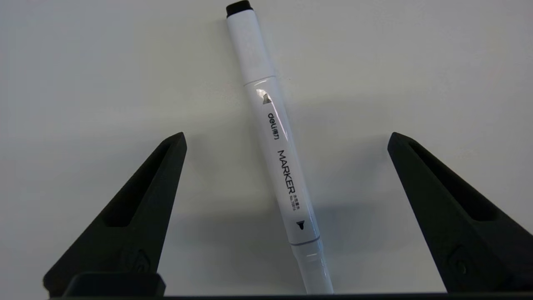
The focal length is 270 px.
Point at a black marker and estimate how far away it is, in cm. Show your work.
Position in the image: (280, 164)
Edges: (263, 153), (295, 144)
Size in the image = sqrt((295 - 263)^2 + (153 - 144)^2) = 33 px
Actual size: about 1.6 cm
Depth = focal length * actual size / size in the image = 270 * 1.6 / 33 = 13.1 cm
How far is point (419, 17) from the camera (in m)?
0.131
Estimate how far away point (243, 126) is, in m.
0.140
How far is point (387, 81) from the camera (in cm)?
13.5
